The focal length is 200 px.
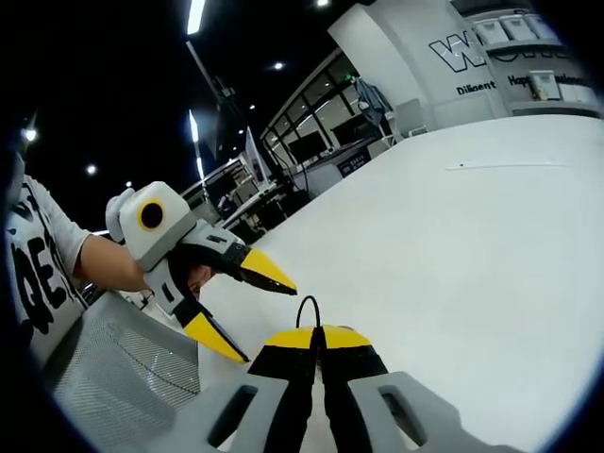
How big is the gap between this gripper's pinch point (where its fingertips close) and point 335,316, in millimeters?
76

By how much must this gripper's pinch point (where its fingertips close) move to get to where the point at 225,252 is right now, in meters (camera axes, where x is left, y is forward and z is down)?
(0.079, 0.035, -0.044)

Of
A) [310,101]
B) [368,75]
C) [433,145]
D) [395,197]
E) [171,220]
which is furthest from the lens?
[310,101]

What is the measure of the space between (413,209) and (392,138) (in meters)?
2.223

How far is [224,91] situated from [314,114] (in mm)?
3602

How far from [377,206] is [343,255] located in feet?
0.482

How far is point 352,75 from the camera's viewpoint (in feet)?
8.289

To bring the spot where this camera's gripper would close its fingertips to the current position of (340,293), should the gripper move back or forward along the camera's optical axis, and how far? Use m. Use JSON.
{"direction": "forward", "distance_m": 0.097}

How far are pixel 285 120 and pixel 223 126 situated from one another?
447.4 centimetres

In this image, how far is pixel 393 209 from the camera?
12.98 inches

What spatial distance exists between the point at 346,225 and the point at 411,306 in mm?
242

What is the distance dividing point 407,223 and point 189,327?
0.291 m

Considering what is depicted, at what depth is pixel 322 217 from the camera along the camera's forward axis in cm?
49.7

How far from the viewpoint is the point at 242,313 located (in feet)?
0.951

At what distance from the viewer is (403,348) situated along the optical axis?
12.2cm

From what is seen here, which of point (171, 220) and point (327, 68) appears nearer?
point (171, 220)

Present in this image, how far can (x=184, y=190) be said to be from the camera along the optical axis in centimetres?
447.1

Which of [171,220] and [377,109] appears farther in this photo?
[377,109]

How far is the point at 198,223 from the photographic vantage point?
190mm

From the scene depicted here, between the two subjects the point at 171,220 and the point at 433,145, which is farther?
the point at 433,145

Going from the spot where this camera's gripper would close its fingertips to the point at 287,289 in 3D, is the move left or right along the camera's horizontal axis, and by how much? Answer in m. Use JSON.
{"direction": "left", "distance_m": 0.022}

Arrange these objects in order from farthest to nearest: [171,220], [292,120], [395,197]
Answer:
[292,120] > [395,197] > [171,220]

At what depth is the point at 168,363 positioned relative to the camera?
0.612ft

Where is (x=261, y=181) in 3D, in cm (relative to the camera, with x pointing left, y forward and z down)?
(20.7, 79.8, -21.1)

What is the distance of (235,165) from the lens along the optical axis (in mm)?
5004

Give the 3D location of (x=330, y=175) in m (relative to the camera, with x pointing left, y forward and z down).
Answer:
(-0.207, 2.101, -0.620)

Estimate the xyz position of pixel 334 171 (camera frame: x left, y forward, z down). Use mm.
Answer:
(-243, 2051, -648)
